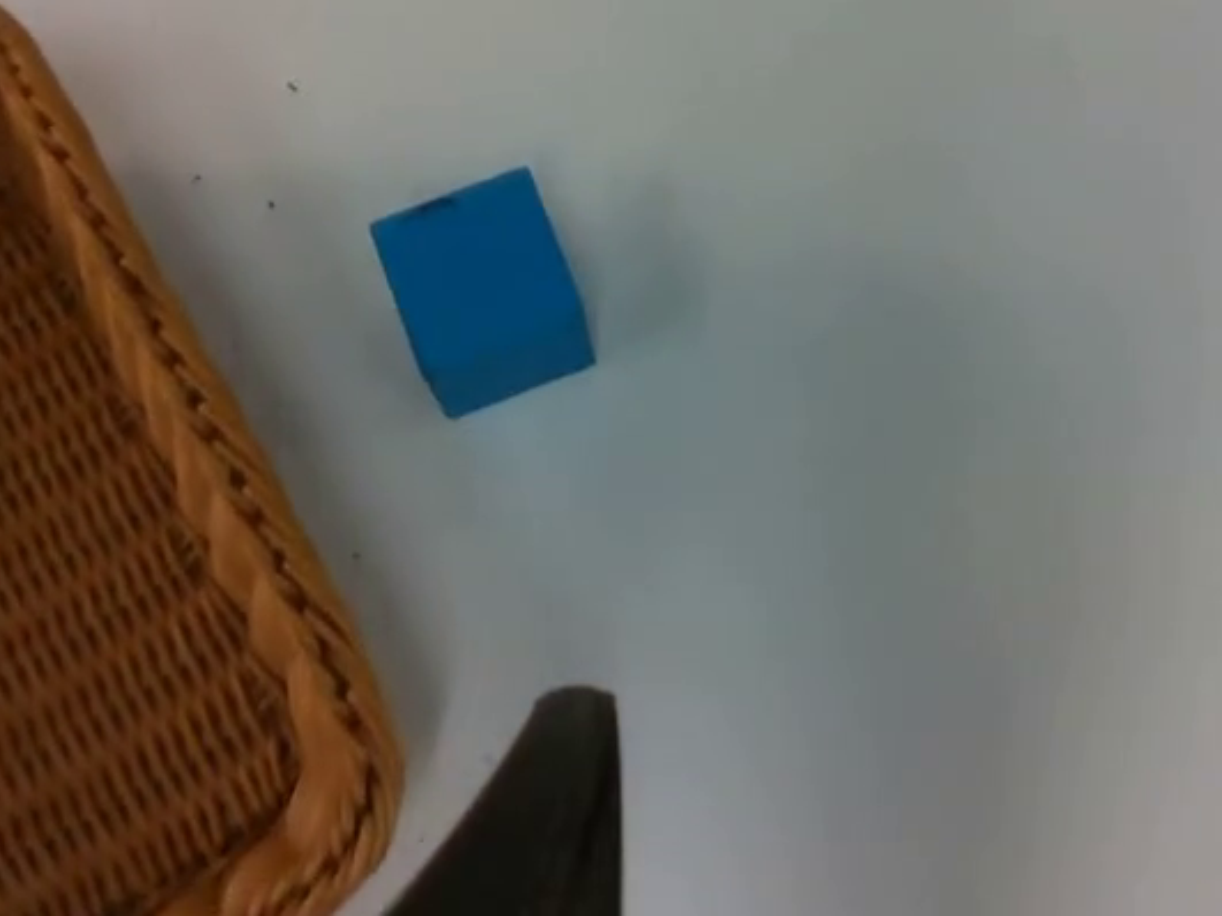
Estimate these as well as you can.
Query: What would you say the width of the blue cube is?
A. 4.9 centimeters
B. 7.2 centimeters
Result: A. 4.9 centimeters
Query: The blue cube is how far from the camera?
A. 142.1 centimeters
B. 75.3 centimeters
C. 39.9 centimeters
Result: C. 39.9 centimeters
